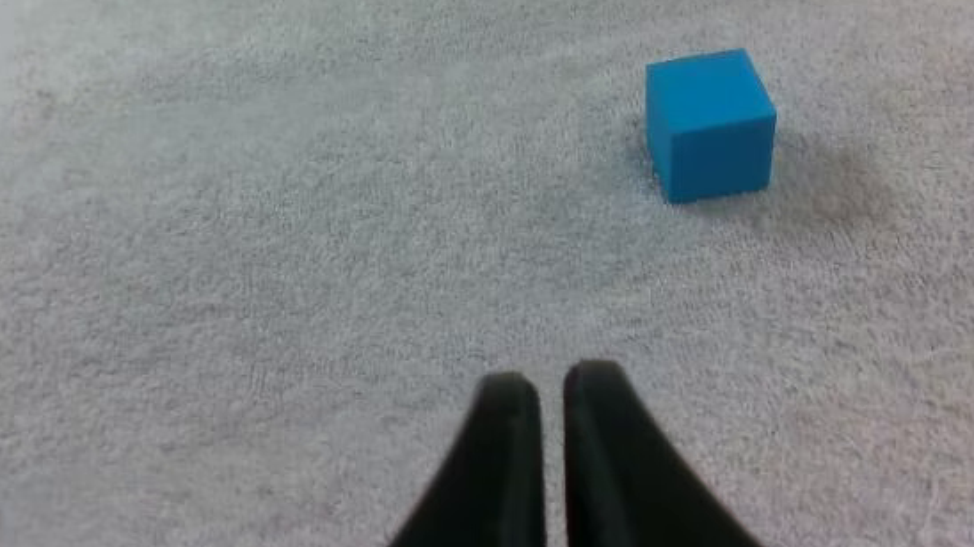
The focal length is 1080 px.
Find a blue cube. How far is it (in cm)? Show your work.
Location: (711, 116)
Endpoints: (700, 56), (723, 195)
Size in pixels = sqrt((723 - 700)**2 + (195 - 56)**2) = 141 px
Actual size ~ 5.2 cm
Distance = focal length * actual size / size in pixels = 1080 * 5.2 / 141 = 39.8 cm
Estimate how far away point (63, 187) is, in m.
0.452
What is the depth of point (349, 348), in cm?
36.7
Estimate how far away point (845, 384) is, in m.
0.335
